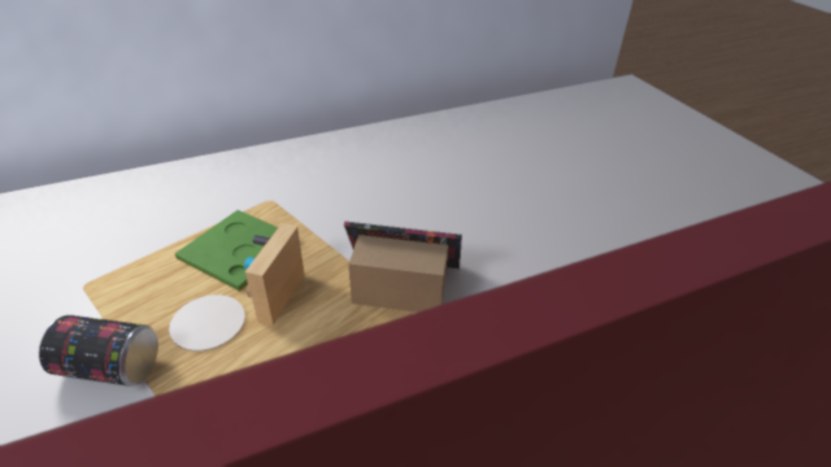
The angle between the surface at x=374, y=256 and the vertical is 90°.
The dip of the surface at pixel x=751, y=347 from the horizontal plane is 90°.
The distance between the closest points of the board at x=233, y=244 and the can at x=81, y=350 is 13.3 centimeters.
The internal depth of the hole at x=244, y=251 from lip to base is 0.3 centimeters.
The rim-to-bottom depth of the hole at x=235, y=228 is 0.4 centimeters.
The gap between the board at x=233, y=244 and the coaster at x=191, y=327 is 1.7 centimeters.
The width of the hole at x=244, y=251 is 3.6 centimeters.
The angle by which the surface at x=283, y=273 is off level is 90°.
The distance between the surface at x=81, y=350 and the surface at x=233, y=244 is 27.8 centimeters.
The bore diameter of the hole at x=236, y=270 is 2.4 centimeters.
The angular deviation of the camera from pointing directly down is 50°.
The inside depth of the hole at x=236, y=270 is 0.7 centimeters.
